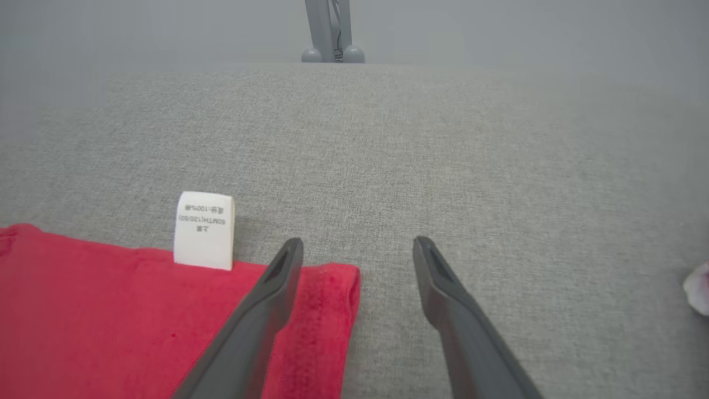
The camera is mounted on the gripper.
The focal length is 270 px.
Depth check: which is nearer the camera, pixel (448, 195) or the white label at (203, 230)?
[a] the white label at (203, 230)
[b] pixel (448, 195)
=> a
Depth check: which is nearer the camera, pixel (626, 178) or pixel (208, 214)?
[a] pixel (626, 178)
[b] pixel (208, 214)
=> b
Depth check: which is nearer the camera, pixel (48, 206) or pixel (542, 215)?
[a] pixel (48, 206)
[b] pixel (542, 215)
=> b
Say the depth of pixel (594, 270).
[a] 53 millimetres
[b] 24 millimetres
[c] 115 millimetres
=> c
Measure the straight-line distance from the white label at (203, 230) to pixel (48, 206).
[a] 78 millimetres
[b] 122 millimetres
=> b
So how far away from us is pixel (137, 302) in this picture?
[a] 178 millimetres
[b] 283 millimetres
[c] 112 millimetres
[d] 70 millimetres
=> c
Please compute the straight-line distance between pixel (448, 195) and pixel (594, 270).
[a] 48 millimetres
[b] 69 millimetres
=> b
